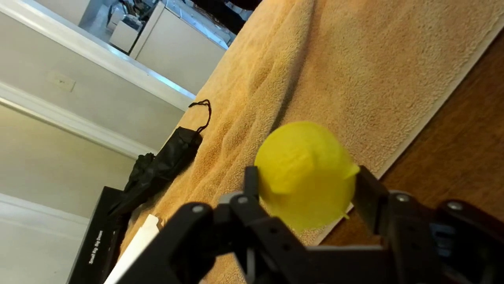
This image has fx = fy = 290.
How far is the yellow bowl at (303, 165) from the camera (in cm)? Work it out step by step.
Physical span ≈ 5.8 cm
Edges: (296, 121), (319, 228)
Span in the image = √((319 − 296)² + (228 − 121)²) = 109 px
Depth = focal length × physical span / span in the image = 290 × 5.8 / 109 = 15.4 cm
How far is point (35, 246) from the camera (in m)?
1.825
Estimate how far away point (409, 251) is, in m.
0.084
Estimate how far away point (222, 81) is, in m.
0.599
